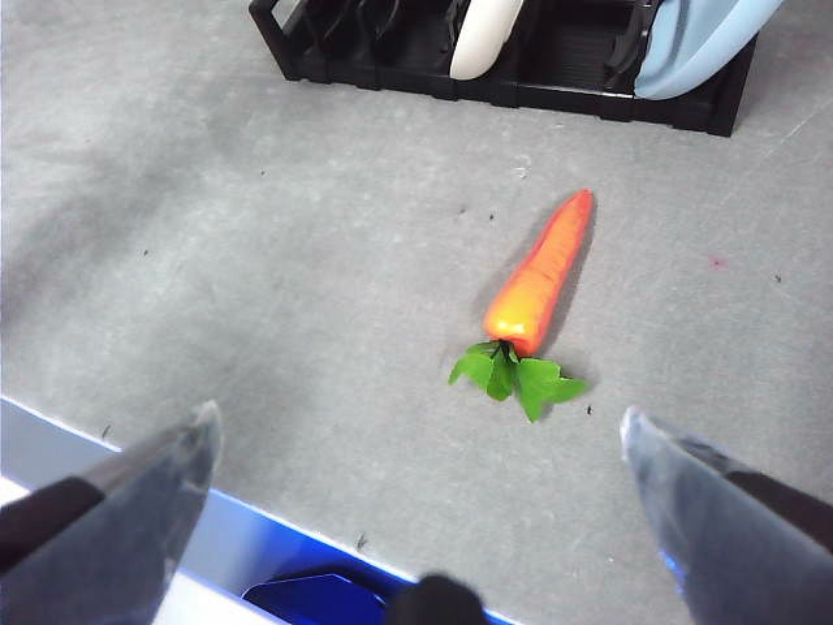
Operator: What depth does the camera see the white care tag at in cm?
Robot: I can't tell, because I don't see any white care tag.
